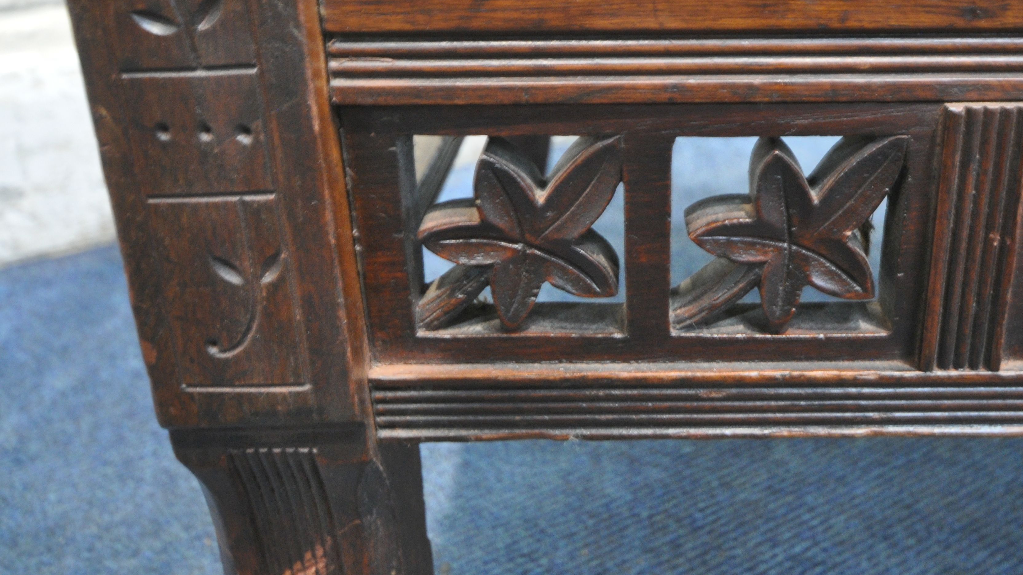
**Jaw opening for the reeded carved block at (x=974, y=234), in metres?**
Approx. 0.020 metres

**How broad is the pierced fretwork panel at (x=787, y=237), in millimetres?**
Approx. 61 millimetres

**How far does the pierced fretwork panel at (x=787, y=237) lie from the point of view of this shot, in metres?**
Approx. 0.306 metres

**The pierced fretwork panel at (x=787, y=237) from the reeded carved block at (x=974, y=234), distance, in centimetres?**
Approx. 4.5 centimetres

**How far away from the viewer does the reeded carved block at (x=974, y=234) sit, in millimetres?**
Approx. 302 millimetres

